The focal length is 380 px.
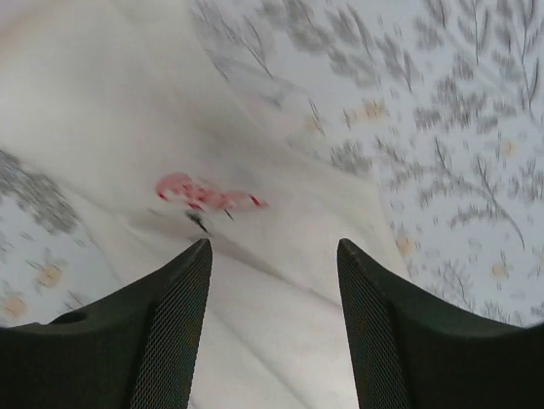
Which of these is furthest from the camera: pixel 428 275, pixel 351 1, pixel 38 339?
pixel 428 275

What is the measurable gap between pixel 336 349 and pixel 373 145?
6.00 inches

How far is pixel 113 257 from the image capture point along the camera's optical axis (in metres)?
0.255

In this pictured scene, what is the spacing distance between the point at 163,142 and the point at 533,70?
24.1cm

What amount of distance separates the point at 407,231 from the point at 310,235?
68 mm

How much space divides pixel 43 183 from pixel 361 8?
0.730 feet

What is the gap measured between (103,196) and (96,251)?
0.042 metres

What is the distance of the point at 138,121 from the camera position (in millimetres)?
226

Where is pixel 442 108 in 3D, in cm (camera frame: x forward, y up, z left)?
(24.4, 6.2, -11.0)

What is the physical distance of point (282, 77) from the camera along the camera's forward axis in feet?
0.763

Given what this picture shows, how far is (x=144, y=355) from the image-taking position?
0.248 feet

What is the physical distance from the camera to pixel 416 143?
0.249 m

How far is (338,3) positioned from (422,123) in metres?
0.091

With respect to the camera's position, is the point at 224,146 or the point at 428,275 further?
the point at 428,275

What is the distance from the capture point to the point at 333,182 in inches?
9.93

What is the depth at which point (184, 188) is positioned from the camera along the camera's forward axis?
23.9 cm

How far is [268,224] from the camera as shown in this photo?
10.04 inches

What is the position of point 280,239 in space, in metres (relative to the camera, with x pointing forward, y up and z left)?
(0.259, -0.024, -0.006)

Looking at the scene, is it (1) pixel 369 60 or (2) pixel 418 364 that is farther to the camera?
(1) pixel 369 60

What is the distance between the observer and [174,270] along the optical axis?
10.9cm

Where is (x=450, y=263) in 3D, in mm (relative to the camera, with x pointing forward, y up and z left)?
(274, -42, -129)

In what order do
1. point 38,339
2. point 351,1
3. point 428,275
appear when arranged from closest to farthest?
point 38,339 → point 351,1 → point 428,275
